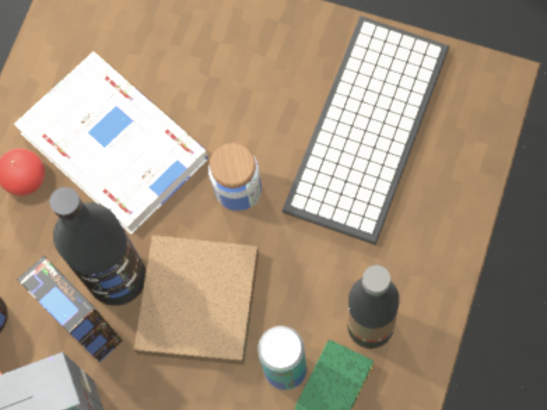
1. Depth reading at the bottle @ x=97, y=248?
about 4.4ft
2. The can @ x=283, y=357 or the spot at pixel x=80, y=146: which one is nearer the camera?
the can @ x=283, y=357
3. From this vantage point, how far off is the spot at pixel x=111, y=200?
about 5.0ft
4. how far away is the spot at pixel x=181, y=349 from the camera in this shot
about 4.8ft
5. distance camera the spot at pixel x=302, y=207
about 5.0ft
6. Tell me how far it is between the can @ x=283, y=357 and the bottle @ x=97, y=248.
about 0.8ft
